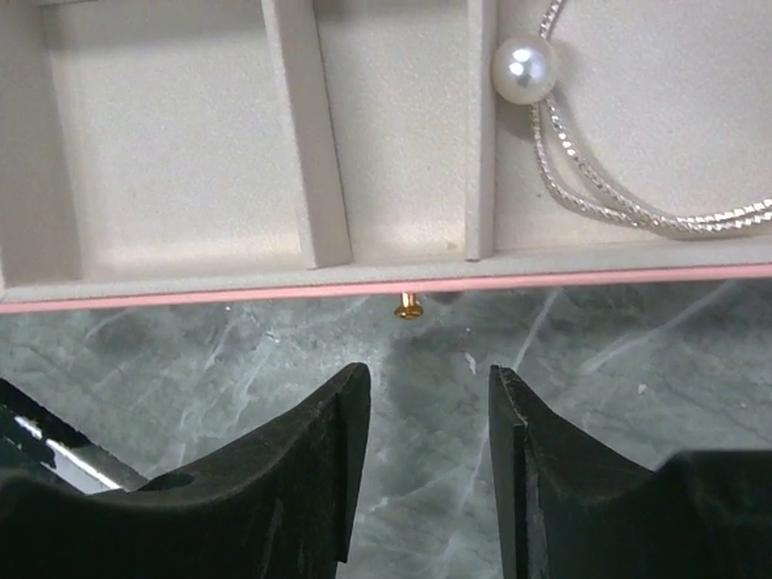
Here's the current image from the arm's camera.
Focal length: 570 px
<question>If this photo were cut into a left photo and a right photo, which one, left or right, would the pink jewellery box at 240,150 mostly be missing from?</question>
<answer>right</answer>
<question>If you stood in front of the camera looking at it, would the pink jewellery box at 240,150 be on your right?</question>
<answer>yes</answer>
